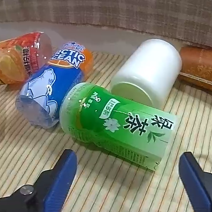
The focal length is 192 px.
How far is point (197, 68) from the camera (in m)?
0.263
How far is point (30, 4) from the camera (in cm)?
32.1
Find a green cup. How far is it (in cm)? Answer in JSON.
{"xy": [120, 124], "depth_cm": 18.1}
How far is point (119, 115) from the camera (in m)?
0.183
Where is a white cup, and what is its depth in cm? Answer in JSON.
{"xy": [148, 74], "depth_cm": 21.6}
